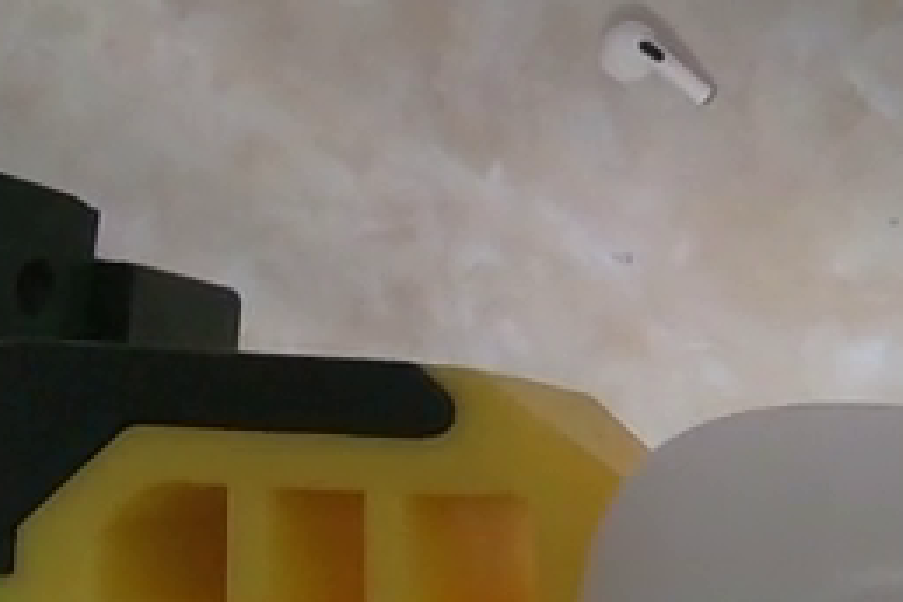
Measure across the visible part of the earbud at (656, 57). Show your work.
Actual size ≈ 2.9 cm
Endpoints: (602, 42), (703, 70)
Apparent size = √((703 − 602)² + (70 − 42)²) = 105 px
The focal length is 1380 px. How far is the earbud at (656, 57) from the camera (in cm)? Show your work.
Distance from the camera = focal length × actual size ÷ apparent size = 1380 × 2.9 ÷ 105 = 38.1 cm
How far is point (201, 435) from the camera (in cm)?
10.7
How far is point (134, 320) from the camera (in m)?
0.155
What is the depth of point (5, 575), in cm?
10.6
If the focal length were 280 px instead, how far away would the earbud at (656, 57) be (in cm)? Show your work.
Distance from the camera = focal length × actual size ÷ apparent size = 280 × 2.9 ÷ 105 = 7.7 cm
